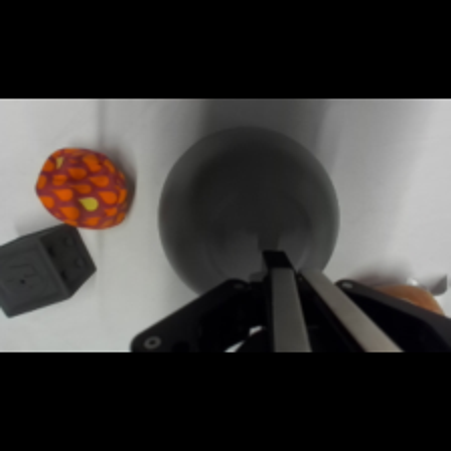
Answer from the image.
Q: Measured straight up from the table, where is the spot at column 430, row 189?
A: approximately 0.0cm
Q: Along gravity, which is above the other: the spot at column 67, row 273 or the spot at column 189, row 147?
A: the spot at column 67, row 273
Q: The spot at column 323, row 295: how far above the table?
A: approximately 15.6cm
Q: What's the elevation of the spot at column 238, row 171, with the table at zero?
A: approximately 5.4cm
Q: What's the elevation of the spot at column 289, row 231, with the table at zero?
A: approximately 6.4cm
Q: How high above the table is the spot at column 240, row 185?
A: approximately 5.7cm
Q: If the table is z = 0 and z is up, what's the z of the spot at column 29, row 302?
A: approximately 5.0cm
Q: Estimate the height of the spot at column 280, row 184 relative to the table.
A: approximately 5.8cm
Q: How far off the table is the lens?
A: approximately 24.0cm
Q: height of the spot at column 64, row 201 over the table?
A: approximately 4.7cm
